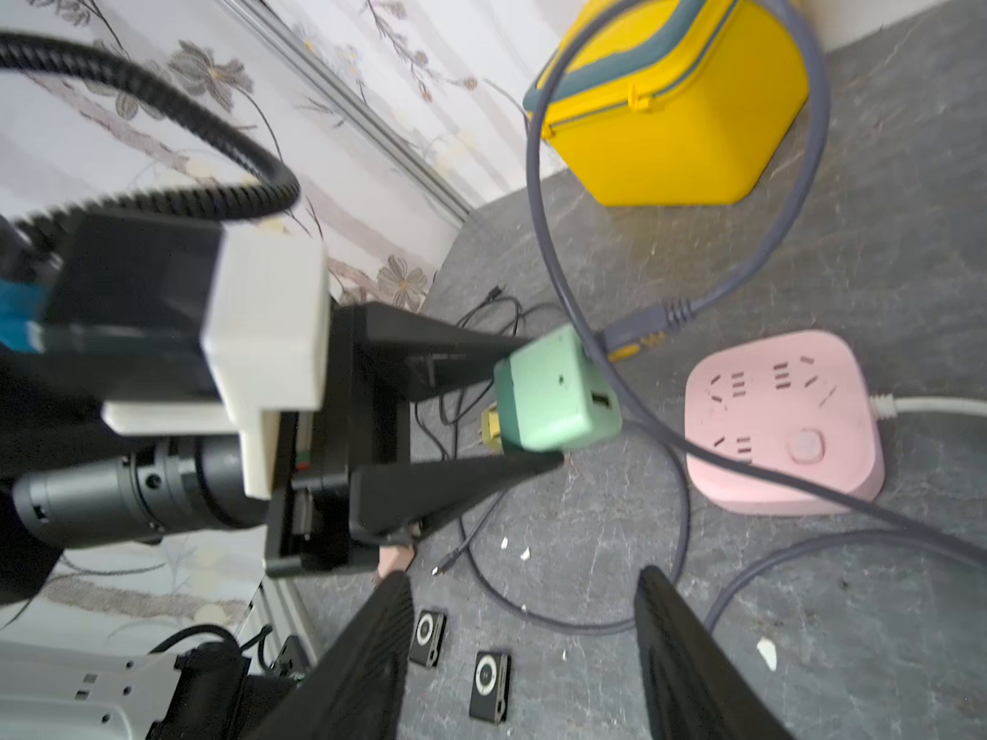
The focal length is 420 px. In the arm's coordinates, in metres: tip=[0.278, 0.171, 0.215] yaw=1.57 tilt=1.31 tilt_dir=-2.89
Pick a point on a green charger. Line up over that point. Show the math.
Green charger: at (546, 398)
Going straight down, the gripper lands at: (799, 696)
Offset right in the image ~ -0.001 m
Offset up in the image ~ 0.064 m
Image right, in the arm's axes = (cos(yaw), sin(yaw)) = (cos(1.57), sin(1.57)) = (0.001, 1.000)
Image up, in the arm's axes = (-sin(yaw), cos(yaw)) = (-1.000, 0.001)
Move = offset right * image right + offset up * image up = -0.001 * (0.001, 1.000) + 0.064 * (-1.000, 0.001) = (-0.064, -0.001) m
Target = tip + move = (0.278, 0.171) + (-0.064, -0.001) = (0.214, 0.170) m
Length of the move = sqrt((-0.064)**2 + (-0.001)**2) = 0.064 m
Lined up already (within 0.02 m)? 0.064 >= 0.02, so no
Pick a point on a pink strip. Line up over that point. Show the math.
Pink strip: at (780, 415)
Going straight down, the gripper lands at: (799, 696)
Offset right in the image ~ 0.049 m, ignoring height (the point only appears left of the landing spot because of the viewpoint)
Offset up in the image ~ 0.115 m
Image right, in the arm's axes = (cos(yaw), sin(yaw)) = (cos(1.57), sin(1.57)) = (0.001, 1.000)
Image up, in the arm's axes = (-sin(yaw), cos(yaw)) = (-1.000, 0.001)
Move = offset right * image right + offset up * image up = 0.049 * (0.001, 1.000) + 0.115 * (-1.000, 0.001) = (-0.115, 0.049) m
Target = tip + move = (0.278, 0.171) + (-0.115, 0.049) = (0.163, 0.220) m
Length of the move = sqrt((-0.115)**2 + 0.049**2) = 0.125 m
Lined up already (within 0.02 m)? 0.125 >= 0.02, so no
